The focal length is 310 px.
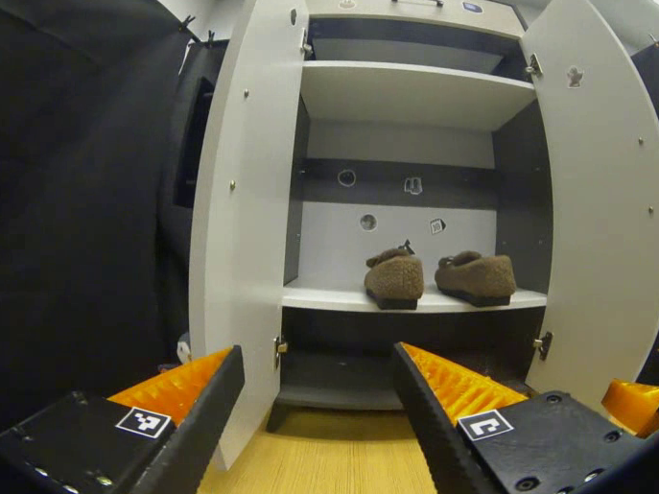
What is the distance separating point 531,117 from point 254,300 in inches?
25.88

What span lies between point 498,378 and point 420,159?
0.611 m

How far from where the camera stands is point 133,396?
88mm

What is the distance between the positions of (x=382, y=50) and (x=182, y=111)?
797mm

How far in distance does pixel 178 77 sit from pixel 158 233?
2.384 ft

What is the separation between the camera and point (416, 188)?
734 millimetres

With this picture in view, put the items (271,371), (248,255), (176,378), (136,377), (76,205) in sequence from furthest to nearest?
(136,377) → (76,205) → (271,371) → (248,255) → (176,378)

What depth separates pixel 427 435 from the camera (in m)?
0.091

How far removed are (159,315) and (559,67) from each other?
1346 millimetres

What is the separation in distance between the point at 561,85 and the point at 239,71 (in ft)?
1.733

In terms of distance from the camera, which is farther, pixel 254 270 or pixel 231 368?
pixel 254 270

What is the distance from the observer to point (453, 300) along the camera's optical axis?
0.484m

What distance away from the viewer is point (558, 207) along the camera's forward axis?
1.402ft

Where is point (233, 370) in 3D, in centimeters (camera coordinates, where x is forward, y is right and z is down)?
(14.1, -4.9, 7.3)

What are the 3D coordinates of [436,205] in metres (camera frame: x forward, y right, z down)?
(0.735, 0.272, -0.114)

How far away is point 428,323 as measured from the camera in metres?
0.717

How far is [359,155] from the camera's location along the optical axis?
736 millimetres

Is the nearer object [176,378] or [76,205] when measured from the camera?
[176,378]

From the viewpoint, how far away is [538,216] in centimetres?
50.5

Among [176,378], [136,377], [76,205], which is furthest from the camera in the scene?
[136,377]

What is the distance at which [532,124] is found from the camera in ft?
1.615

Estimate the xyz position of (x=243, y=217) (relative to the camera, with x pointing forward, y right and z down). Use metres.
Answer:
(0.313, -0.091, -0.034)

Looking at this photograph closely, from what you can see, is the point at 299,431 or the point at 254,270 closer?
the point at 254,270
